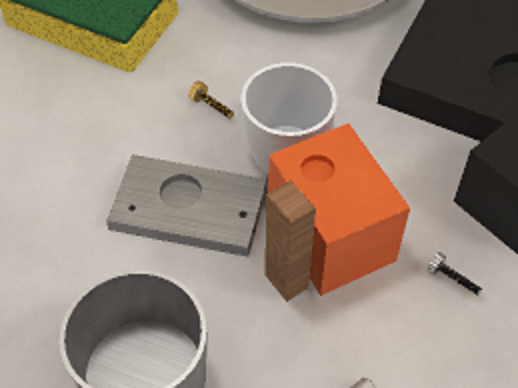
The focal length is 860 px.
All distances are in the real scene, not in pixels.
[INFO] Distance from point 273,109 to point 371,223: 13.6 centimeters
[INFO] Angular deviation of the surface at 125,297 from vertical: 3°
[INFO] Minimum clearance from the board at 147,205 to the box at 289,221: 1.7 centimeters
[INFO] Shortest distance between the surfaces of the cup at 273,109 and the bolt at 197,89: 2.1 centimeters
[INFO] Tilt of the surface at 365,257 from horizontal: 90°
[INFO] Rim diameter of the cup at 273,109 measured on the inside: 5.5 centimeters
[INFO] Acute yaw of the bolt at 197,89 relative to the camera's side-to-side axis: 42°
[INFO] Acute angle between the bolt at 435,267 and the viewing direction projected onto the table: 50°
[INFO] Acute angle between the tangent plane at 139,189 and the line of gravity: 90°
